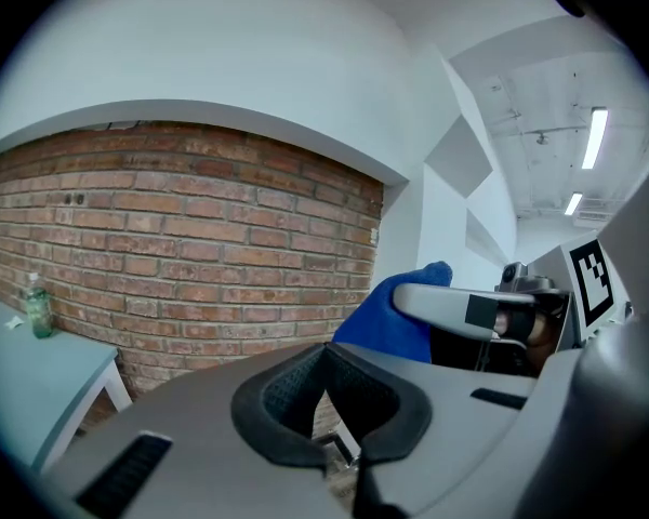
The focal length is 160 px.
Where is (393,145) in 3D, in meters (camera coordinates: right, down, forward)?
(0.233, -0.393, 0.472)

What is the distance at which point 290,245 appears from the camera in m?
0.502

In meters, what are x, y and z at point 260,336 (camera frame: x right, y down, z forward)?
(-0.211, 0.252, 0.481)

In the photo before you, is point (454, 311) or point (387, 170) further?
point (387, 170)

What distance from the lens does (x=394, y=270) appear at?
571 millimetres

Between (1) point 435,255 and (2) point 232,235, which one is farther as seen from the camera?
(1) point 435,255

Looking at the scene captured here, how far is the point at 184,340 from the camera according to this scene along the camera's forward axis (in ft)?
1.222

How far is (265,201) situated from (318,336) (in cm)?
50.4

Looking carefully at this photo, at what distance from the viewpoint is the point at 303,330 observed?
54.9 cm

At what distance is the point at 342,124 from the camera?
1.267ft

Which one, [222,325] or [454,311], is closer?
[454,311]

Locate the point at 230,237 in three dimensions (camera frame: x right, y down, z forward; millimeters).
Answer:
(-262, -64, 421)

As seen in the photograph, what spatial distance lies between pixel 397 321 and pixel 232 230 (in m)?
0.459

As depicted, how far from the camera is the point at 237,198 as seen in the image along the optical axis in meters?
0.417

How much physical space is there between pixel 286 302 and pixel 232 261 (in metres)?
0.210

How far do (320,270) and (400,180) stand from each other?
0.445 meters

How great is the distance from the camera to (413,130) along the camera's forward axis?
48.7 cm

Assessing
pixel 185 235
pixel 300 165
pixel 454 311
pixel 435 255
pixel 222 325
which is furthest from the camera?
pixel 435 255

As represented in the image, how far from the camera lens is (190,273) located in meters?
0.378

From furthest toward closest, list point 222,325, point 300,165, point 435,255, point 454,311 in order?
point 435,255 → point 300,165 → point 222,325 → point 454,311

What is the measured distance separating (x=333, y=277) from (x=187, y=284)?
0.464 m

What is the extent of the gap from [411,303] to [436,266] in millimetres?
52

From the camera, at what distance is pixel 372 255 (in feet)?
2.160
